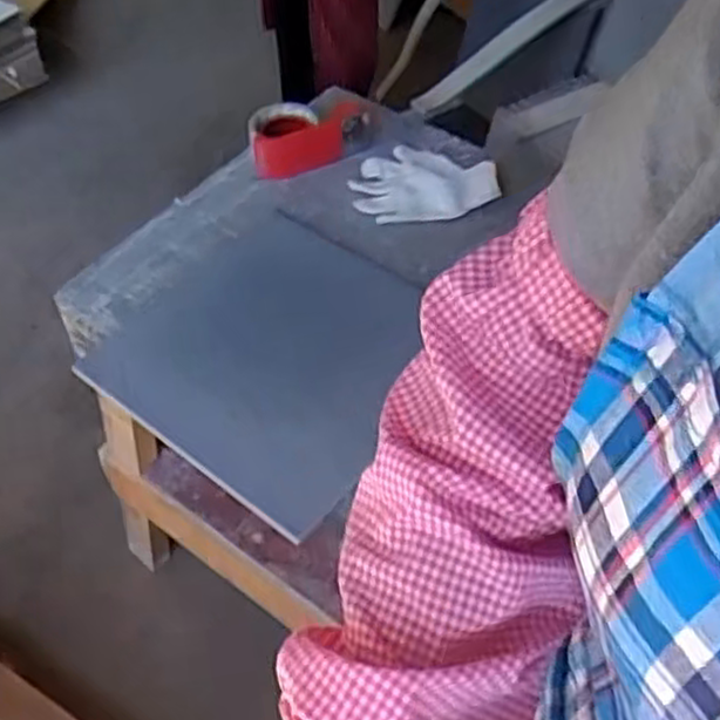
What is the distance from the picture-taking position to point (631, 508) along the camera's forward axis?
0.236 meters

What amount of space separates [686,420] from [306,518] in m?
0.567

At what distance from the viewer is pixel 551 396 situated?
0.347 meters

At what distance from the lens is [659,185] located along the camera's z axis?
27.0 cm

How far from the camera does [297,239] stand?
100.4cm

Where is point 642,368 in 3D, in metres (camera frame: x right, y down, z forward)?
(0.075, 0.002, 0.239)

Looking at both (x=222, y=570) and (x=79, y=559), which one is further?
(x=79, y=559)

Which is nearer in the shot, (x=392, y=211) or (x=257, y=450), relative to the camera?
(x=257, y=450)

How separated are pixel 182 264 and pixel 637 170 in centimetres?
75.8

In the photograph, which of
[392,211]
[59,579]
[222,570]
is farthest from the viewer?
[59,579]

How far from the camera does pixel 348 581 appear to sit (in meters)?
0.348

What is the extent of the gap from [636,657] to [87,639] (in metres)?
1.200

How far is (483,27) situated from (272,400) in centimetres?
164.4

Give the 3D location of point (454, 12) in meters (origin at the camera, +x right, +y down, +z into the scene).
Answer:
(0.219, -0.829, 2.062)

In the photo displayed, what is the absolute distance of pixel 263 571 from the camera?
1.066 metres

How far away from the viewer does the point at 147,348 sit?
888mm

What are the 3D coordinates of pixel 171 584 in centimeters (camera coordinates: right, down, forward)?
(-31.2, 37.2, 137.5)

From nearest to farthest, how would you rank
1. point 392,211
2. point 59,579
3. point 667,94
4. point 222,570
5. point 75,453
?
point 667,94, point 392,211, point 222,570, point 59,579, point 75,453

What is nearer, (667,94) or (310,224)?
(667,94)

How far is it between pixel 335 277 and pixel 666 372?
0.759m

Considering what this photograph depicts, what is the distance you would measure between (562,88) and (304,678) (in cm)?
137.8

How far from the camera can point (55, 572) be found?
53.52 inches

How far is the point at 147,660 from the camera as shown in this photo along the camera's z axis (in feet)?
4.209
